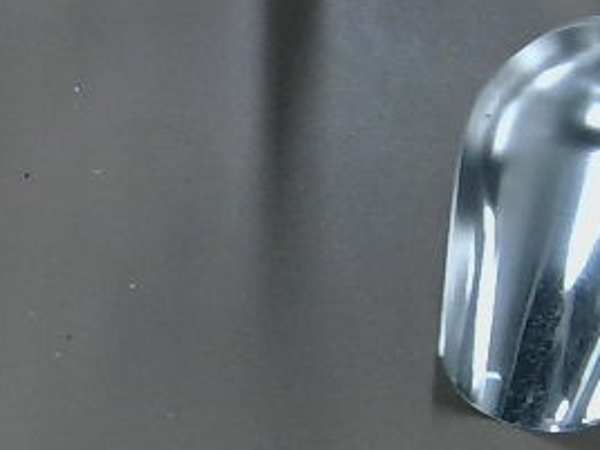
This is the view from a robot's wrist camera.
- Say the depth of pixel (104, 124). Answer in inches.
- 17.3in
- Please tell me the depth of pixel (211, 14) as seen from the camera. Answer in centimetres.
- 45.4cm
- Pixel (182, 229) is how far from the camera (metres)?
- 0.424m
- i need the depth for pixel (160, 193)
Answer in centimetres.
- 42.9cm
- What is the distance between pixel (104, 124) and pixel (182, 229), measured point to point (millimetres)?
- 59mm
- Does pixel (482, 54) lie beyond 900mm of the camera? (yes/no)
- no
